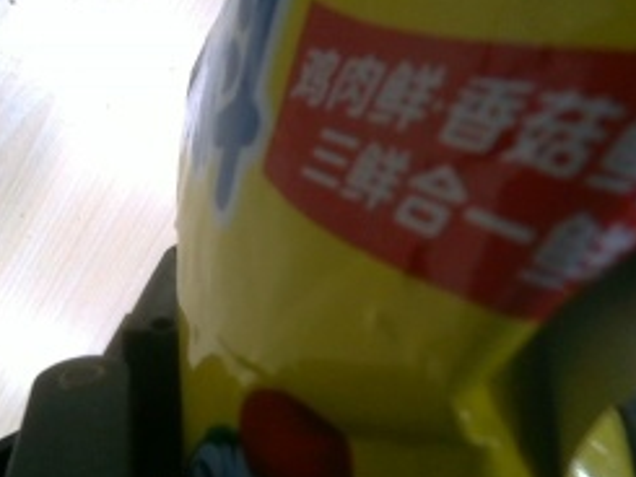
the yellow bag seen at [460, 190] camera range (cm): 5
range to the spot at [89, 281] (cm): 41
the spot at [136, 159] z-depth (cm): 37
